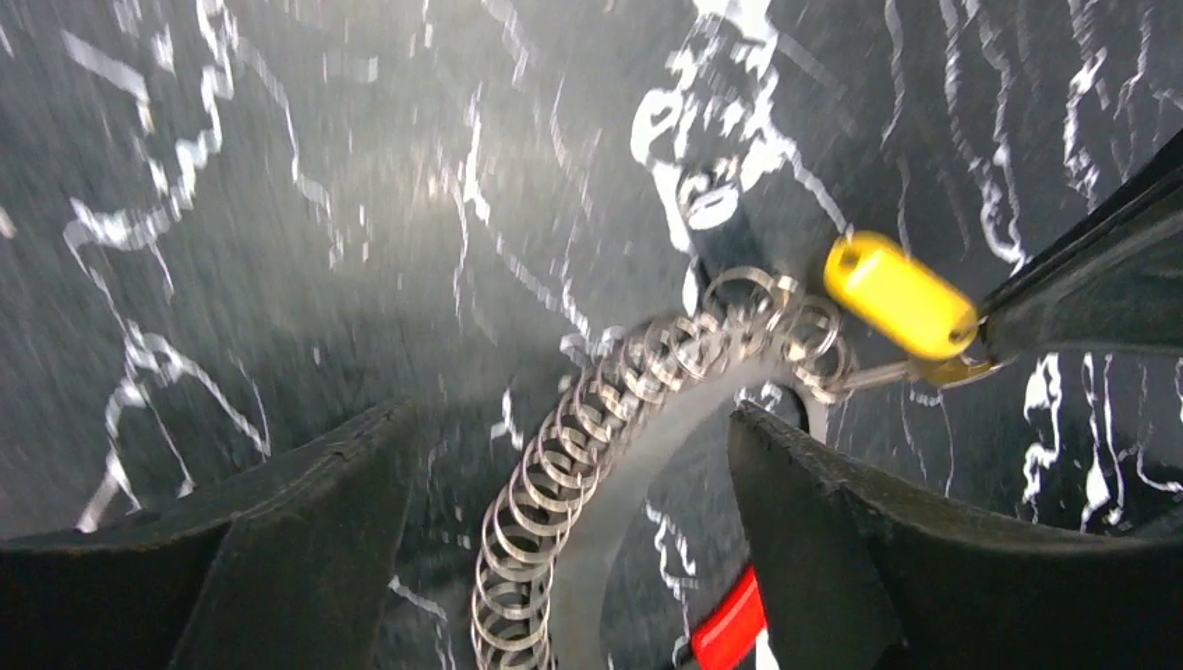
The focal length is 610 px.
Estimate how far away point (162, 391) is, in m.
0.144
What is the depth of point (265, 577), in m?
0.075
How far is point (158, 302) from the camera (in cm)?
14.3
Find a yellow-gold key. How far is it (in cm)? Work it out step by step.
Position in the image: (880, 285)
Edge pixels: (833, 248), (965, 346)
Size in the image = √((965 − 833)² + (346 − 248)²) = 164 px
Real size ≈ 4.8 cm
Distance from the camera = focal length × real size ÷ size in the image = 610 × 4.8 ÷ 164 = 17.9 cm
